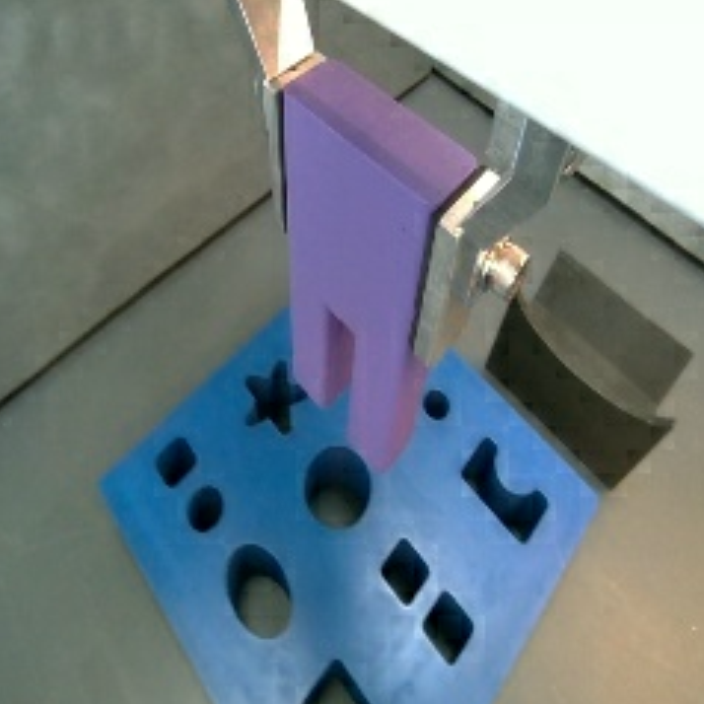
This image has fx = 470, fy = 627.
**Taking point [539, 598] as the reference, how far behind it is point [45, 359] in depth?**
about 9.9 cm

**Need to know the nearer one: point [498, 610] or point [149, 252].**
point [498, 610]

**Report the depth value at point [164, 578].**
about 26.0 cm

**Is it more than 100 cm from the camera to point [560, 255]? Write 1 for yes and 0 for no.**
0

**So how far away from us is point [457, 205] in this picture?**
about 11.3 cm

**Next, the distance between point [164, 578] and point [498, 610].**
about 19.2 cm

**If you measured straight from point [457, 205] to point [149, 252] with a ruler, what would you get?**
about 36.4 cm

